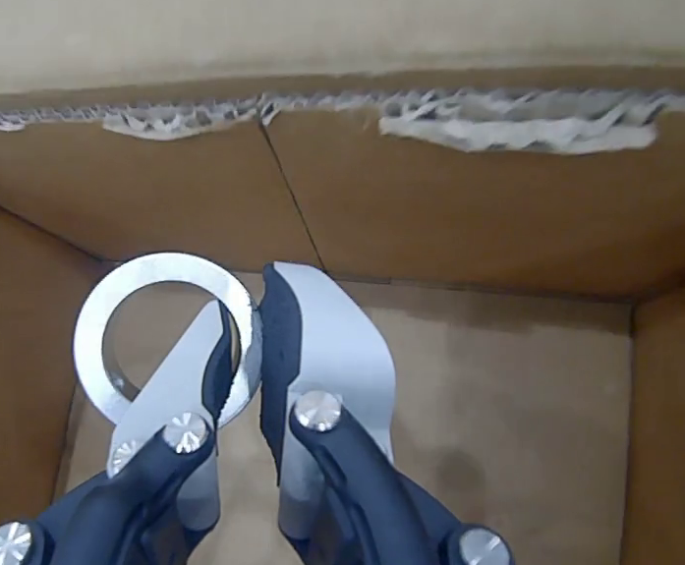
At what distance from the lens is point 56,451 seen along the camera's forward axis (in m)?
0.24

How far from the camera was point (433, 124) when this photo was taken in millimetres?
113

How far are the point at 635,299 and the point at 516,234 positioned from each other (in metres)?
0.09

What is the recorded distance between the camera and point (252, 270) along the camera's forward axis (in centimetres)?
26.0

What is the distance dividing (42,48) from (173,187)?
58mm

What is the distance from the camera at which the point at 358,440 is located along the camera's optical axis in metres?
0.08

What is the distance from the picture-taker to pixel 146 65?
11.2 centimetres

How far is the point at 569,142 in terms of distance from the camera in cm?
11.2

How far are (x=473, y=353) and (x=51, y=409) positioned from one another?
0.23 m

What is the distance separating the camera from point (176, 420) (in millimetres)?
81

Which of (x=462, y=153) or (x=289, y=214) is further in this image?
(x=289, y=214)

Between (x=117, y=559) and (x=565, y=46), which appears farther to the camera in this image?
(x=565, y=46)

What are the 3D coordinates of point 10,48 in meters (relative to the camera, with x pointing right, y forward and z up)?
(-0.091, 0.116, 0.065)

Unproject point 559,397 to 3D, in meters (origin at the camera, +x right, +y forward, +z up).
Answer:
(0.101, 0.234, -0.054)

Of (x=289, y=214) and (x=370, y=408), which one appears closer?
(x=370, y=408)

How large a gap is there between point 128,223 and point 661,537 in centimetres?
25.4

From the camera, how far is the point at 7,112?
12.6 centimetres

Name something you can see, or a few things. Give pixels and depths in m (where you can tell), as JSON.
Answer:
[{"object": "flat silver metal ring", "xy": [93, 357]}, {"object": "open brown cardboard box", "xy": [436, 216], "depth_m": 0.168}]
